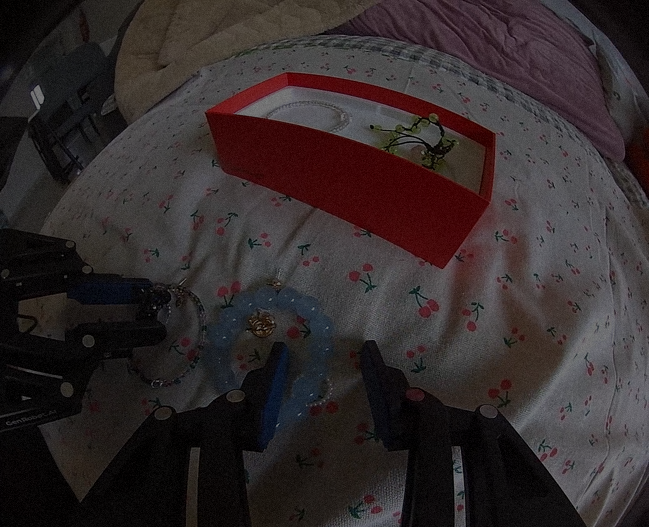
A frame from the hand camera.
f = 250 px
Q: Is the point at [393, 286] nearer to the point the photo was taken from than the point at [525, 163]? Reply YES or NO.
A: YES
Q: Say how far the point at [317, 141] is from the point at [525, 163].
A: 21.5 cm
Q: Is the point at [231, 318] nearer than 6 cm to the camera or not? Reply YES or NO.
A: NO
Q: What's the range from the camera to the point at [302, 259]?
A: 13.5 cm
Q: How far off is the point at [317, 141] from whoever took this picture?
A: 10.8 cm
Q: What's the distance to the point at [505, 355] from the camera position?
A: 9.9 cm
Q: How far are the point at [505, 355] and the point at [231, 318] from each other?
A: 14.3 cm
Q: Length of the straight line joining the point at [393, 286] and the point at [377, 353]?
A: 4.0 cm
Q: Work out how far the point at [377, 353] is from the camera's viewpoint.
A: 10.1 cm
